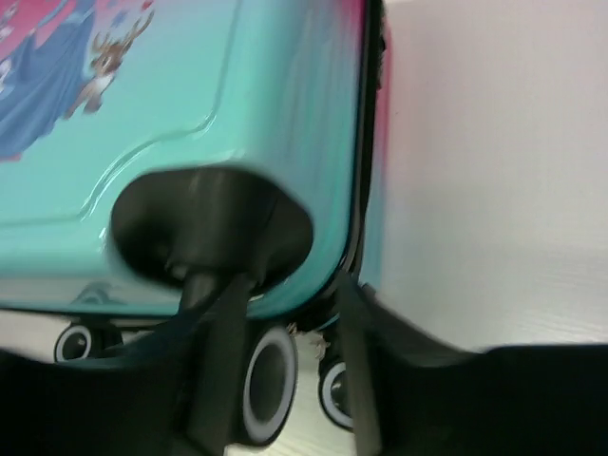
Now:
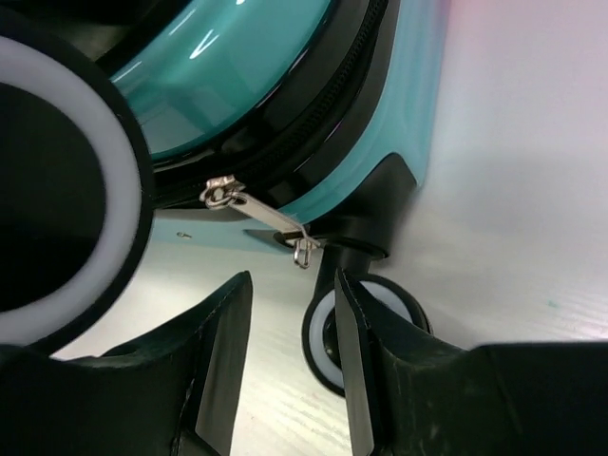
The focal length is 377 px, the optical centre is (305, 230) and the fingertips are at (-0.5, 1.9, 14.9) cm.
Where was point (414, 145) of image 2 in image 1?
[374, 275]
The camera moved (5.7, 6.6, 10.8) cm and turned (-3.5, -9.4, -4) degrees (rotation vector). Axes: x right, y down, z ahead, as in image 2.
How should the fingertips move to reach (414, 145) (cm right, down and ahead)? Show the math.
Match in image 1: (374, 275)
Lens distortion: small
Corrected for the turn = (374, 275) rotated by (3.5, 9.4, 4) degrees = (437, 260)
Disparity in y = 260 - 145 = 115 px
Pixels from centre = 260 - 230 = 30 px
Depth = (focal length * move down - pixels from centre * move ahead) / disparity = (377 * 6.6 - 30 * 10.8) / 115 = (2488.2 - 324) / 115 = 2164.2 / 115 = 18.8 cm
Right of the camera = (x - centre x) * depth / focal length = (414 - 305) * 18.8 / 377 = 5.4 cm
Down from the camera = (y - centre y) * depth / focal length = (145 - 230) * 18.8 / 377 = -4.2 cm
From the fingertips = (right, down, depth) - fingertips = (5.4, -4.2, 18.8) - (-0.5, 1.9, 14.9) = (5.9, -6.1, 3.9) cm
Between the fingers? no
